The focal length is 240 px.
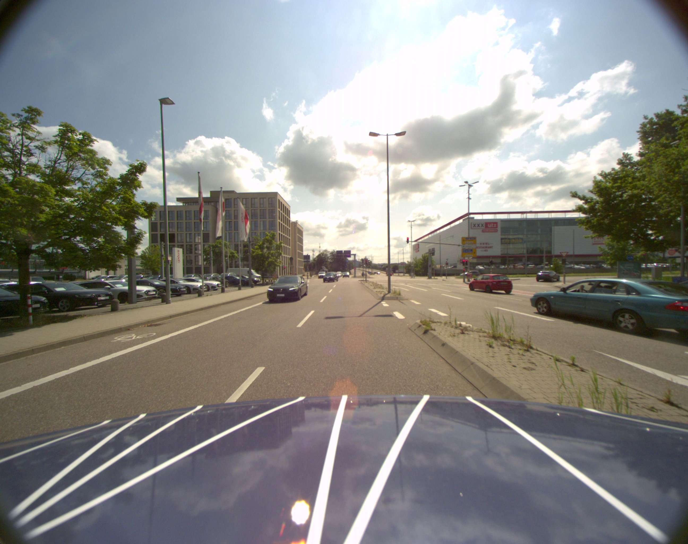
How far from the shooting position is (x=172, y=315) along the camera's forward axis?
9839 mm

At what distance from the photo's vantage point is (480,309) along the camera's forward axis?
10.8 meters

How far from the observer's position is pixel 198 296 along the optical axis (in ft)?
58.2

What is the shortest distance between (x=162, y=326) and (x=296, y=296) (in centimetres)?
622

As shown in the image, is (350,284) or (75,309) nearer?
(75,309)

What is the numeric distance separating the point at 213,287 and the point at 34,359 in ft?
54.9

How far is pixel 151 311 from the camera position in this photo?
418 inches

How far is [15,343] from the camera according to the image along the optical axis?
5.99m

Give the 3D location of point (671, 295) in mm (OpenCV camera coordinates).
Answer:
(7498, 468, 5548)

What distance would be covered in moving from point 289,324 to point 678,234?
28.4 meters

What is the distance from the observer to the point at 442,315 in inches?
355

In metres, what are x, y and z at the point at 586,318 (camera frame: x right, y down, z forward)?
(7.26, 1.33, 7.28)

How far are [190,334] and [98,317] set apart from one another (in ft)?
17.9

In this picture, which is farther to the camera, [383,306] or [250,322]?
[383,306]

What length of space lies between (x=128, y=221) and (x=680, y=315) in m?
16.5

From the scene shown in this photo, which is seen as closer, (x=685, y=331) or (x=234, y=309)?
(x=685, y=331)

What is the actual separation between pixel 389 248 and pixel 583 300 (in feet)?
30.6

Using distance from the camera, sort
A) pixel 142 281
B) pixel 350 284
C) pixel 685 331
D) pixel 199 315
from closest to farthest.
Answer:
pixel 685 331 < pixel 199 315 < pixel 142 281 < pixel 350 284

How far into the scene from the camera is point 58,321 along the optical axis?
27.9 ft

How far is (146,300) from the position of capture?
50.7ft

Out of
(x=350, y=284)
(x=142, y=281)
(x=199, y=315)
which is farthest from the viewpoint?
(x=350, y=284)

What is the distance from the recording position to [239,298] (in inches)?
637

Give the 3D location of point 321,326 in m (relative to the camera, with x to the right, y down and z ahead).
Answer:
(-0.77, 1.62, 7.64)
